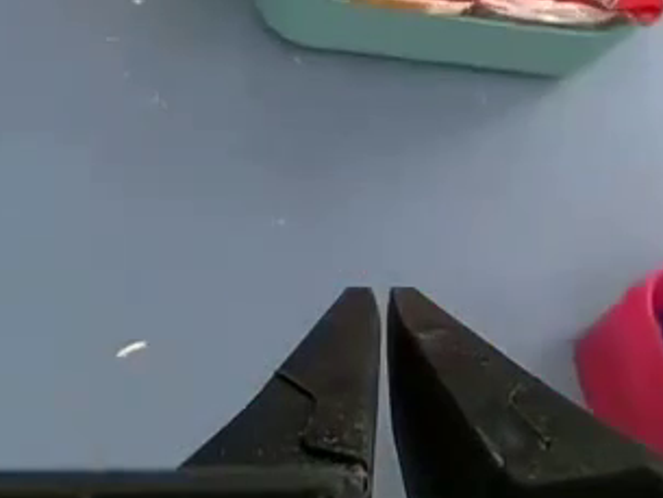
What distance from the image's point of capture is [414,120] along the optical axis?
0.330m

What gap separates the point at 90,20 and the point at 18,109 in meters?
0.054

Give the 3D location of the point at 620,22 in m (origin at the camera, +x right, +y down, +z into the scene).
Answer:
(0.124, -0.097, 0.301)

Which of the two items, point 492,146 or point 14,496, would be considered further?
point 492,146

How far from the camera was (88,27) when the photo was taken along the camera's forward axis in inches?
12.29

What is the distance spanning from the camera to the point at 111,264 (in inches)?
10.90

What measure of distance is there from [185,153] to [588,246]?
0.604 ft

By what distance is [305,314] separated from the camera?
0.937 ft

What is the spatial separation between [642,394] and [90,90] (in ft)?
0.818

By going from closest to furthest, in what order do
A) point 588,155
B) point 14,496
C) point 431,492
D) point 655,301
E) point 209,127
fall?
point 14,496 → point 431,492 → point 655,301 → point 209,127 → point 588,155

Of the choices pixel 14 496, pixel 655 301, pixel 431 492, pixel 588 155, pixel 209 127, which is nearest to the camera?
pixel 14 496

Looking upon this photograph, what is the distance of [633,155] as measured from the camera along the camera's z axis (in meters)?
0.349

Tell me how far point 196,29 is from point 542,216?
7.11 inches

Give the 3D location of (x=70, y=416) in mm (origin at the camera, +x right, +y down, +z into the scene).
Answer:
(-92, 59, 255)

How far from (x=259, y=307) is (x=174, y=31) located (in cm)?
13.5

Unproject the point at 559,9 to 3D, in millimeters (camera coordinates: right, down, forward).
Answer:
(95, -100, 292)

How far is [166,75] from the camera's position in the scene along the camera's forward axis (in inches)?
12.26

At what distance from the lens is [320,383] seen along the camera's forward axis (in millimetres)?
75

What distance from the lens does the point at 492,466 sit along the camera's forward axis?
6.2 centimetres

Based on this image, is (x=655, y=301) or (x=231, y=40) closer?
(x=655, y=301)

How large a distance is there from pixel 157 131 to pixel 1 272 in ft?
0.277

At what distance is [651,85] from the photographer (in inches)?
14.49

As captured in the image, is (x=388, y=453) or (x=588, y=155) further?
(x=588, y=155)
